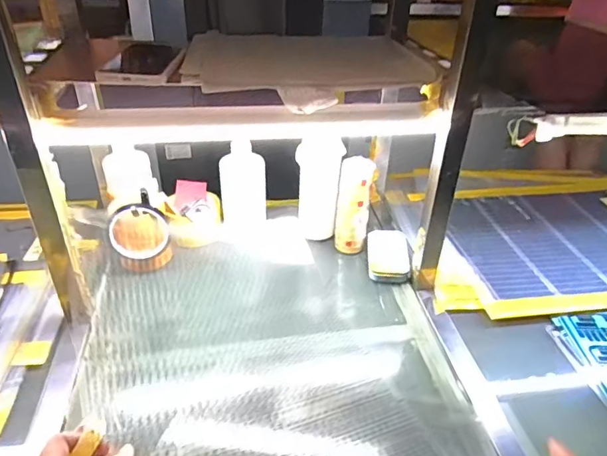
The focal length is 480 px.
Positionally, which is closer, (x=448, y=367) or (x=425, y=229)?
(x=448, y=367)

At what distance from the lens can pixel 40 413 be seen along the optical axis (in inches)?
22.12

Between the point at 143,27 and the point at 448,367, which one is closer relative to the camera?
the point at 448,367

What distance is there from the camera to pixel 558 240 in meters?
0.862

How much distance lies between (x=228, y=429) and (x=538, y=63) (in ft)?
6.049

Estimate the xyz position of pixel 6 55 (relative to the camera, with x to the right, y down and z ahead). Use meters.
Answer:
(-0.289, -0.168, 0.473)

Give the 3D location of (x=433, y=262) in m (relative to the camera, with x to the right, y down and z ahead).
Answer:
(0.195, 0.051, 0.727)

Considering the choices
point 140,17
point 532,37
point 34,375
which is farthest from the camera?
point 532,37

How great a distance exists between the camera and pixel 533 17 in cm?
173.5

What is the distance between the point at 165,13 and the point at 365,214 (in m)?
1.022

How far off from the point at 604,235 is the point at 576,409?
49.1 centimetres

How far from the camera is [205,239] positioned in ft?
2.732

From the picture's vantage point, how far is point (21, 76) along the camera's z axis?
1.614 feet

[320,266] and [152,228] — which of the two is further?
[320,266]

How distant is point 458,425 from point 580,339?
0.269 meters

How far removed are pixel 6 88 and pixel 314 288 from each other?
55.5 centimetres

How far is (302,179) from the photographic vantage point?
82.4 cm

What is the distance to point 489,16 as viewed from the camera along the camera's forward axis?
1.898m

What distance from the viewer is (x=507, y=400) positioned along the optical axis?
60.9 cm

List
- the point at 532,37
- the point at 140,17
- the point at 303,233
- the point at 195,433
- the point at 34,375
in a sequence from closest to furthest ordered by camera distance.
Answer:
the point at 195,433
the point at 34,375
the point at 303,233
the point at 140,17
the point at 532,37

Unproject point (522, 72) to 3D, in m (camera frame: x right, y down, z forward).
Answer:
(0.879, -0.626, 1.947)

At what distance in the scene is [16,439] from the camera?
1.756 ft

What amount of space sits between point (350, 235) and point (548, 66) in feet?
4.621
